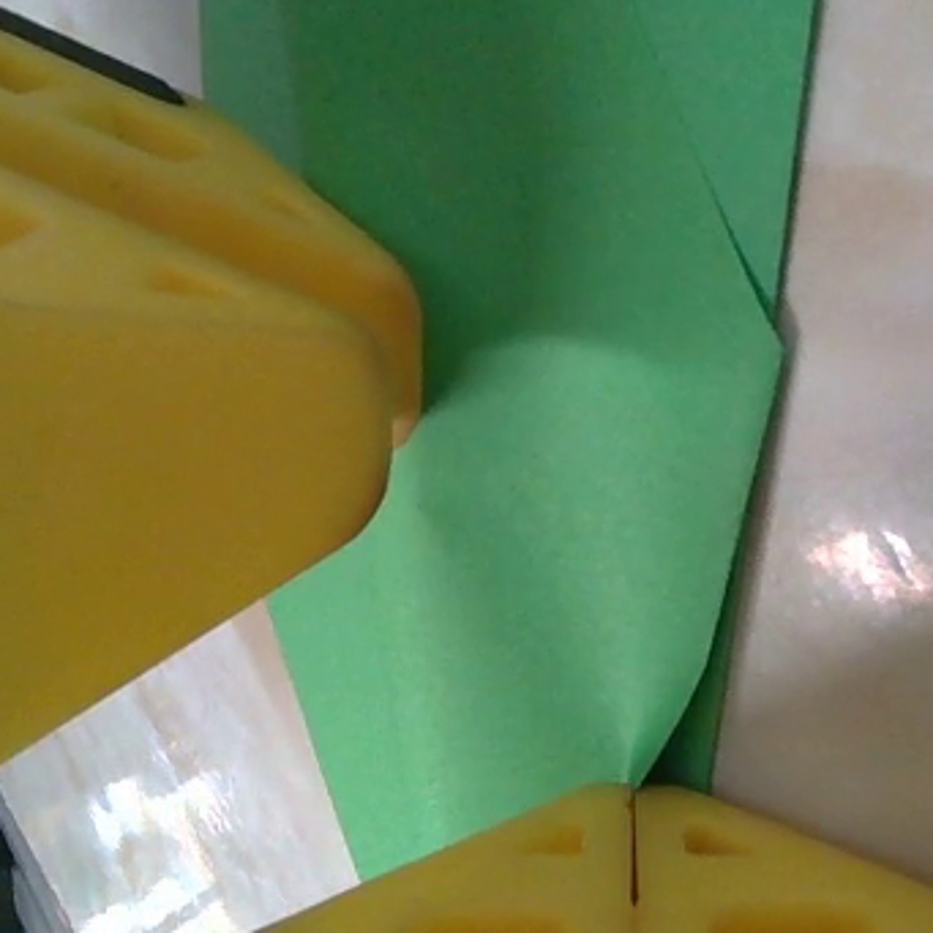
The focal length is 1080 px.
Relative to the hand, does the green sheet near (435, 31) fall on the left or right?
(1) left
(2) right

1

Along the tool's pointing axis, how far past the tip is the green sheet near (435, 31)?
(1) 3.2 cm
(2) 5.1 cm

1

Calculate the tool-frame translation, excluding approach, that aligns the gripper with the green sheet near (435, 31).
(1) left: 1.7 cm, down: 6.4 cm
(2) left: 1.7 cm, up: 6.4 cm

2

